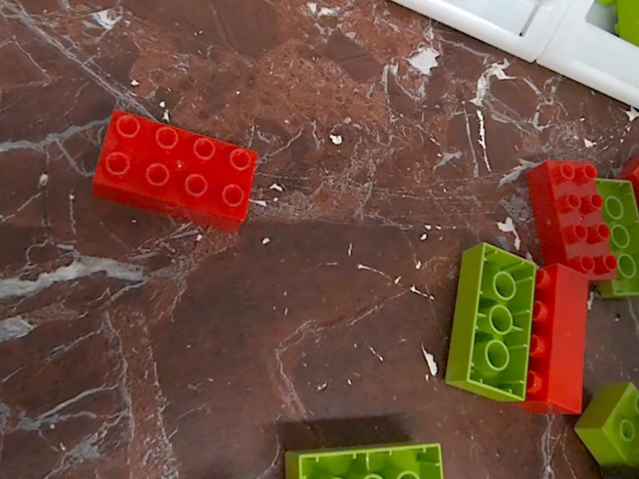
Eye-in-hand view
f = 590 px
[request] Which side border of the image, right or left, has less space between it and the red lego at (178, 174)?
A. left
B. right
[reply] A
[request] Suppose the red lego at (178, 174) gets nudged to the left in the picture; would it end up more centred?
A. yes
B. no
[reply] B
